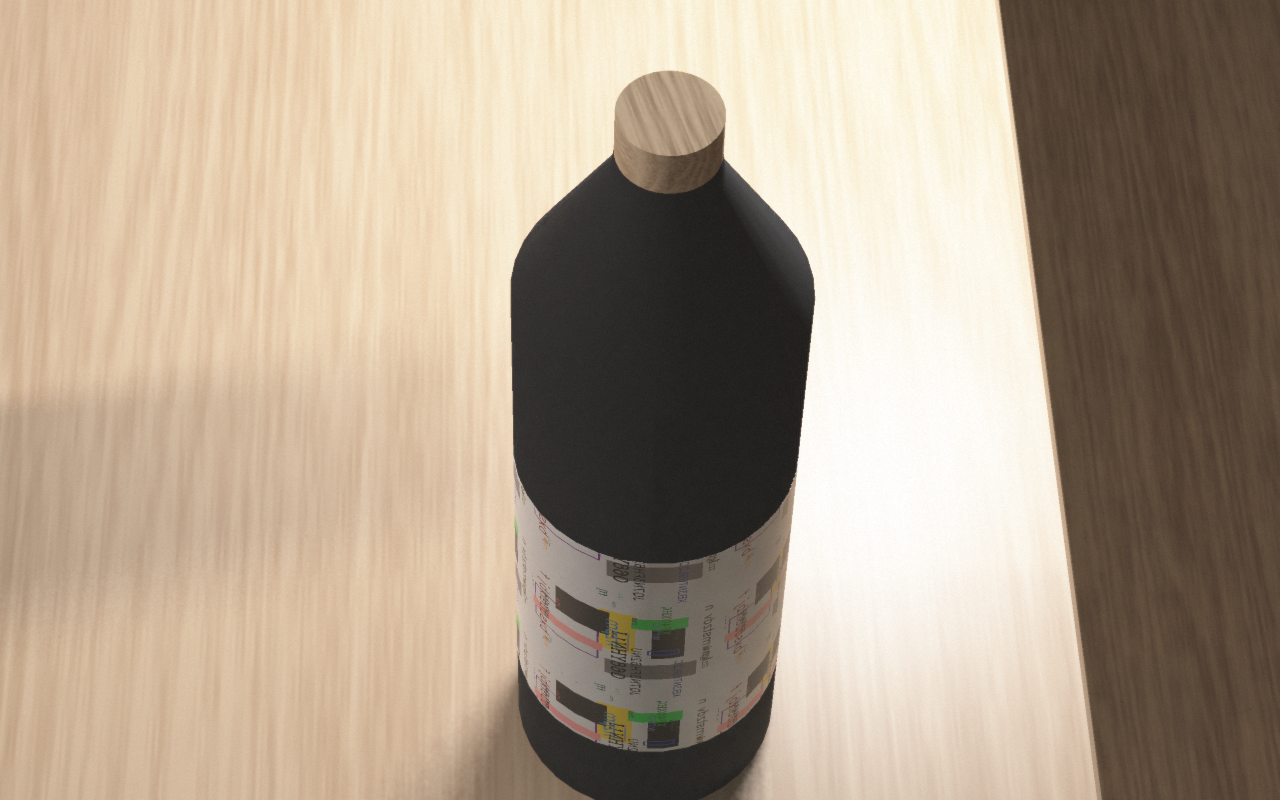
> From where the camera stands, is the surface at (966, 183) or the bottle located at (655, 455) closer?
bottle located at (655, 455)
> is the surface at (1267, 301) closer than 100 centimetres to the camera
no
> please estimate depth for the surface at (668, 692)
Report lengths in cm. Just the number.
103.5
